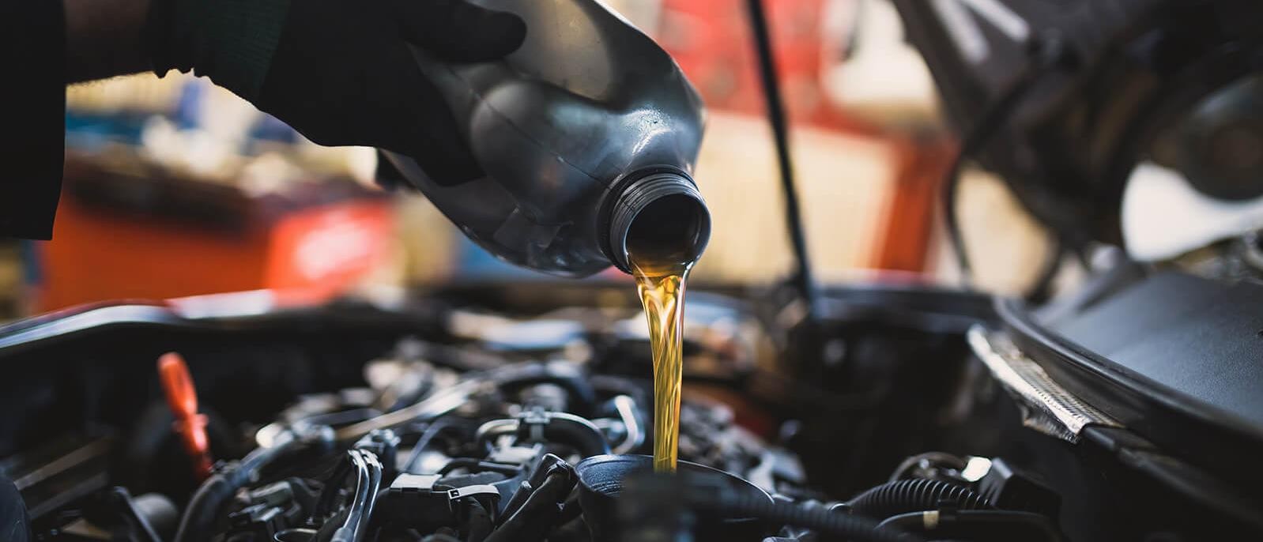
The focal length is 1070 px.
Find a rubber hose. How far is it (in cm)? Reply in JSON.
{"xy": [914, 498], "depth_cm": 52.5}
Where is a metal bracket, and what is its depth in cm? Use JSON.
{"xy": [1034, 388], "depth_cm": 56.7}
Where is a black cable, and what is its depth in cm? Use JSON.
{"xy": [985, 134], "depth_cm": 97.9}
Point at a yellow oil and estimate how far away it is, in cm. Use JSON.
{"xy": [665, 348], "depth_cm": 56.0}
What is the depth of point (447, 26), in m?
0.526
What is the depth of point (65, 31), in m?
0.503
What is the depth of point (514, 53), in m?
0.531
